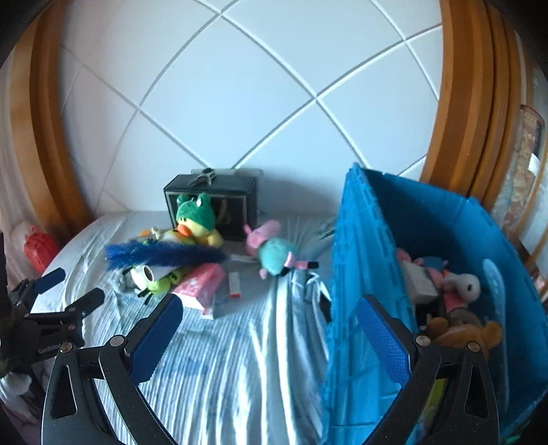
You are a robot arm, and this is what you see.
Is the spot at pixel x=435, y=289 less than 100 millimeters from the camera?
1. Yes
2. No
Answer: 2
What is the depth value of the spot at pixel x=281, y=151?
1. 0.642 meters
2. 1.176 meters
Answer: 1
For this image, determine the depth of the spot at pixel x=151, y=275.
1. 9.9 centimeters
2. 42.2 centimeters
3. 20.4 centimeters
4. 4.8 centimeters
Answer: 2
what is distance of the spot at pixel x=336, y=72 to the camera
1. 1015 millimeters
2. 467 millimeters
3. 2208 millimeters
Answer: 2
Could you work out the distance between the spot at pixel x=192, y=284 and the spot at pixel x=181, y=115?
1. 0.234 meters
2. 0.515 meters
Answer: 2
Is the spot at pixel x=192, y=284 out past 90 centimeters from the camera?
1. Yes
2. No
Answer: 2
